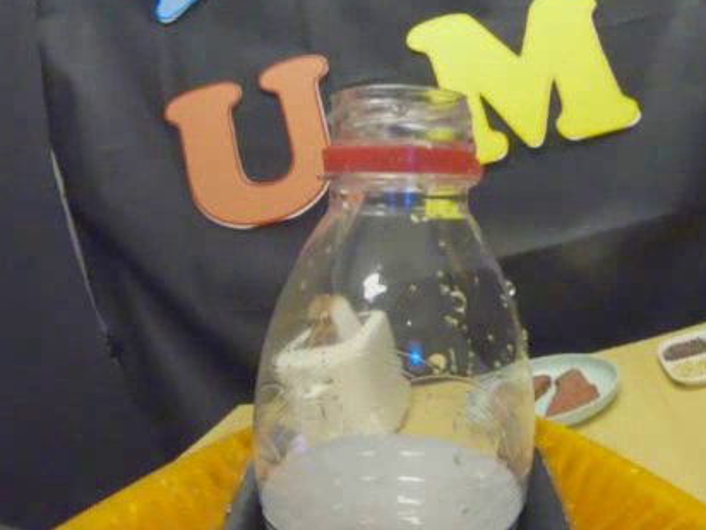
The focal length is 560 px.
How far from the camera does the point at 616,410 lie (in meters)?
0.560

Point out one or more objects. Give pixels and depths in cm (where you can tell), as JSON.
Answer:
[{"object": "clear plastic bottle", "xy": [391, 376]}, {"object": "orange ridged mat", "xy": [628, 505], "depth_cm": 9.5}]

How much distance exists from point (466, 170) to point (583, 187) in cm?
80.1

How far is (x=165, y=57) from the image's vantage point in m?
0.961

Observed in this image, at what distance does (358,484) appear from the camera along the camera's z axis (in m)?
0.096

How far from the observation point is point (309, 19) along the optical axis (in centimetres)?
89.3

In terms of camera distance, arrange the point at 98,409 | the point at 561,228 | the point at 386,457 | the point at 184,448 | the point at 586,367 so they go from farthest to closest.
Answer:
the point at 184,448 > the point at 98,409 > the point at 561,228 > the point at 586,367 > the point at 386,457

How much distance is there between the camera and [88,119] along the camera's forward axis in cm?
95.8

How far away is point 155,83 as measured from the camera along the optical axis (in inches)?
38.14

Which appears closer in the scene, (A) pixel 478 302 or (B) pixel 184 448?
(A) pixel 478 302

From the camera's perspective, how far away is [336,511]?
0.096 metres

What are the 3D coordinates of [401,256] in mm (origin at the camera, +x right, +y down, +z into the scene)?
(9, -2, 100)

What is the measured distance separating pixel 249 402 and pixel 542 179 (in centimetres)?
68.2

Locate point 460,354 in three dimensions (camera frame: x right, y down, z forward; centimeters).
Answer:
(1.9, 1.9, 9.9)

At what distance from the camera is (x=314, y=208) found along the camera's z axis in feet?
2.997

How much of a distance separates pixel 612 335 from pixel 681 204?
0.872 ft

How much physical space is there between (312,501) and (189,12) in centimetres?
108.0

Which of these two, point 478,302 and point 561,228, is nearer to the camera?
point 478,302
